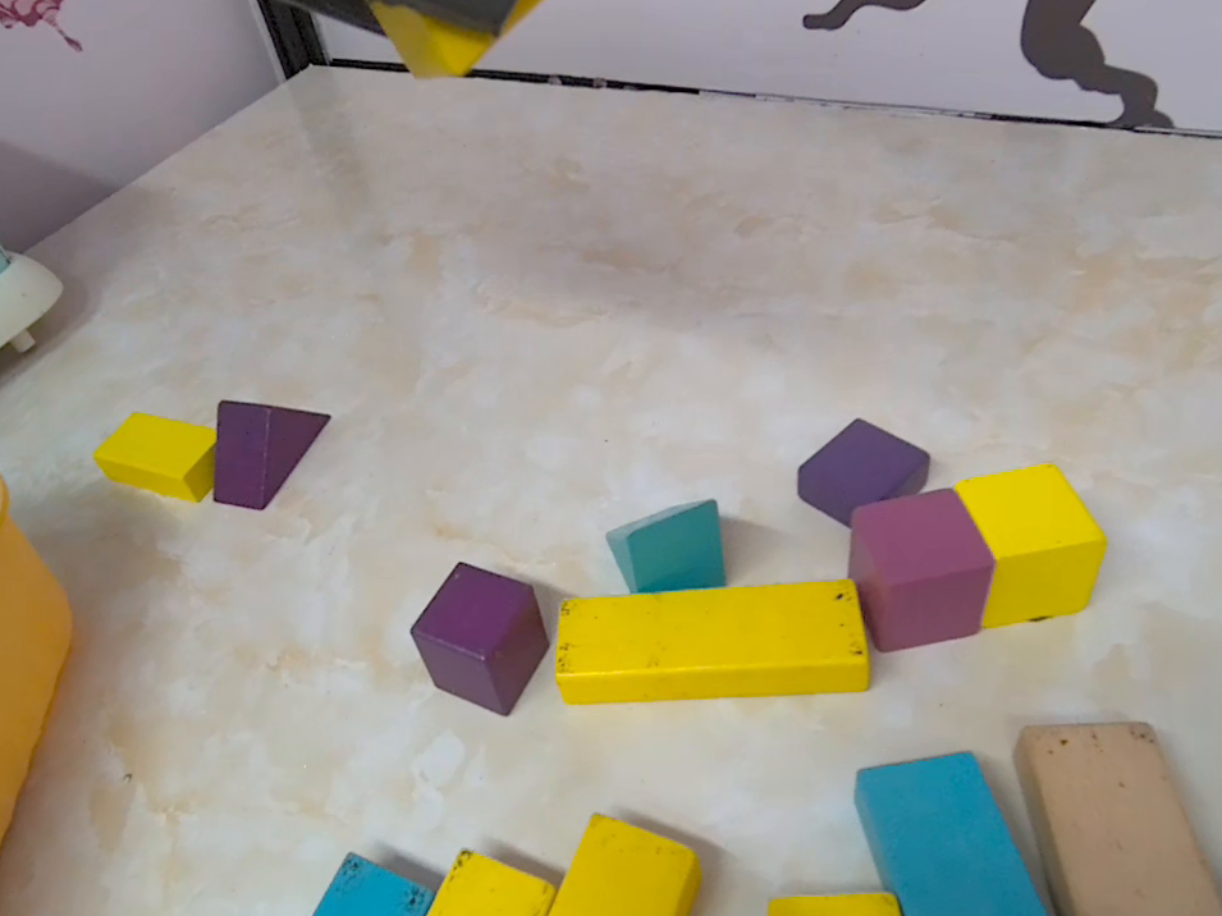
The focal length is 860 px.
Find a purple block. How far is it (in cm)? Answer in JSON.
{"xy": [477, 632], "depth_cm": 25.8}
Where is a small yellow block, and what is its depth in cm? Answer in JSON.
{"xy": [1040, 531], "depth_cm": 23.8}
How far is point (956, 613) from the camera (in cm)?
24.8
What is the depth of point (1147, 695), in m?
0.233
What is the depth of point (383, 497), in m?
0.352
